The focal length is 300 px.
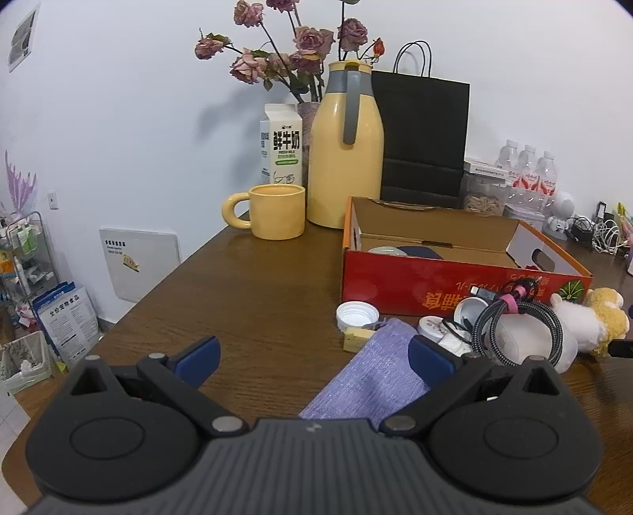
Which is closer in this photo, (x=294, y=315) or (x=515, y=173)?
(x=294, y=315)

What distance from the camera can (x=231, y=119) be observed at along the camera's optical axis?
73.0 centimetres

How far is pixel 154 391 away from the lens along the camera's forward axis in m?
0.074

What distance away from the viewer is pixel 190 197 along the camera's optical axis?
853 mm

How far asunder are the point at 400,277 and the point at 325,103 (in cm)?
35.9

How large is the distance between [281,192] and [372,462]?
51.3 cm

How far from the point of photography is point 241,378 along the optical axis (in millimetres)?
223

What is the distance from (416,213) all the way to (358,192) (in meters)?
0.108

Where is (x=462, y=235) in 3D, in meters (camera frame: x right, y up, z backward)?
(0.263, 0.051, -0.479)

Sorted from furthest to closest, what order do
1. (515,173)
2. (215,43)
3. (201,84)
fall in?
(201,84) > (515,173) > (215,43)

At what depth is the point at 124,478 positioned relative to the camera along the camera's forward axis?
0.035m

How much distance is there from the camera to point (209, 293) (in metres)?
0.335

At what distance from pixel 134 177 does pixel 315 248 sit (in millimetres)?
791

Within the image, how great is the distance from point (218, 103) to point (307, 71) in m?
0.347

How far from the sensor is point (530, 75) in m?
0.510

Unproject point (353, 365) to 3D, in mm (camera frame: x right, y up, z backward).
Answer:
(30, -78, -217)

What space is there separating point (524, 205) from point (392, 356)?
0.670m

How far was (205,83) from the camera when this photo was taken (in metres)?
0.691

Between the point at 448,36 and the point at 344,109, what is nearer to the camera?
the point at 344,109

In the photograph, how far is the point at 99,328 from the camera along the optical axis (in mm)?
1216

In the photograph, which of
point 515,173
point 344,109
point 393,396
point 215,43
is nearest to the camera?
point 393,396

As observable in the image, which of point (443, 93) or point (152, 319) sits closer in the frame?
point (152, 319)

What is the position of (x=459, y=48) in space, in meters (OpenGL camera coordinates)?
(0.369, 0.549, -0.535)
